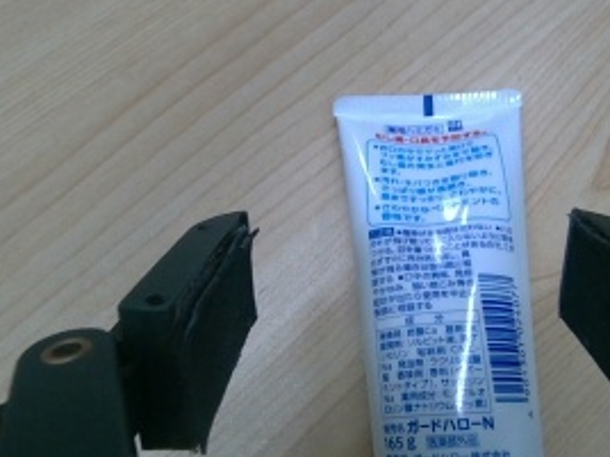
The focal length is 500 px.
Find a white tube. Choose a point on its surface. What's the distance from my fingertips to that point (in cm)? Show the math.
Where the fingertips would meet: at (399, 249), depth ≈ 11.4 cm
White tube: at (449, 294), depth ≈ 14.4 cm
Forward = object depth - fingertip depth = 14.4 - 11.4 = 3.0 cm
Right of the fingertips ≈ 1.7 cm
Down from the fingertips ≈ 1.5 cm
Total distance = √(forward² + right² + down²) = √(3.0² + 1.7² + 1.5²) = 3.8 cm
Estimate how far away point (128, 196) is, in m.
0.17
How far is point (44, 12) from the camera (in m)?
0.19
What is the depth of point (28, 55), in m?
0.18
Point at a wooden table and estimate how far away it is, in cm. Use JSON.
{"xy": [105, 80], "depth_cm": 17.8}
